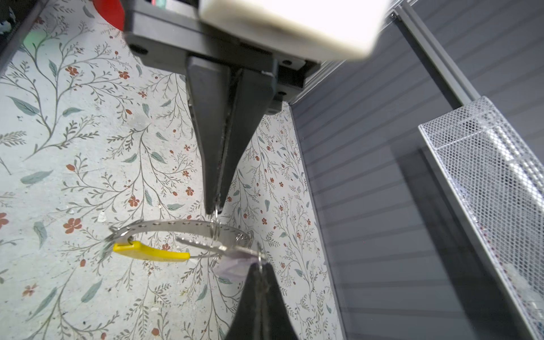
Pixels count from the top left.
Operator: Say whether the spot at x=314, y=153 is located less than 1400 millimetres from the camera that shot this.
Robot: yes
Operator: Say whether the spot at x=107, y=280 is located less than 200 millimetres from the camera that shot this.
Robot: no
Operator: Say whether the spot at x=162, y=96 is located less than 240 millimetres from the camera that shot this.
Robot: no
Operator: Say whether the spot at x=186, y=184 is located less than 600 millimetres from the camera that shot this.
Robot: yes
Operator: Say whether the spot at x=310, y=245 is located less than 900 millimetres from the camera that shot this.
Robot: yes
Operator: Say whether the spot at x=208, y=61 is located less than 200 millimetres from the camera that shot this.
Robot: yes
